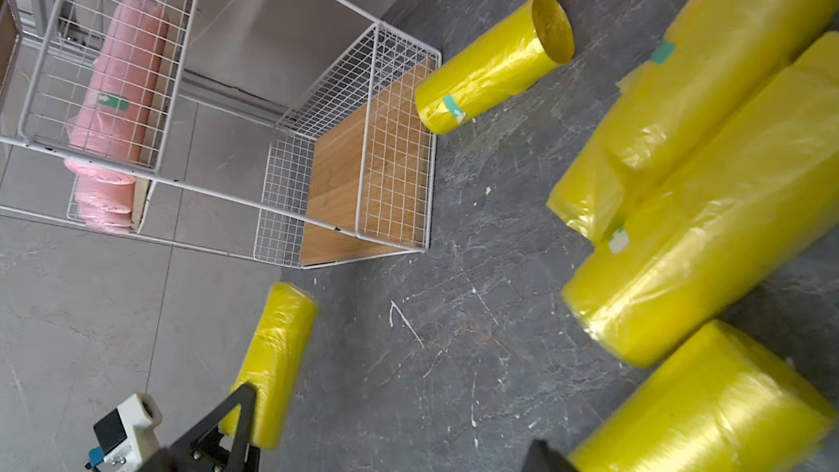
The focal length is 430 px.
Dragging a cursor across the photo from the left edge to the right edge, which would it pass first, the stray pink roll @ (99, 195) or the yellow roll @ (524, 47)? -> The stray pink roll.
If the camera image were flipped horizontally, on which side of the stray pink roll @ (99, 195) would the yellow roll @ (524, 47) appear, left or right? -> Left.
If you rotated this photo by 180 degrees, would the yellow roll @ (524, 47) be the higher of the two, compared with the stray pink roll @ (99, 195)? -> No.
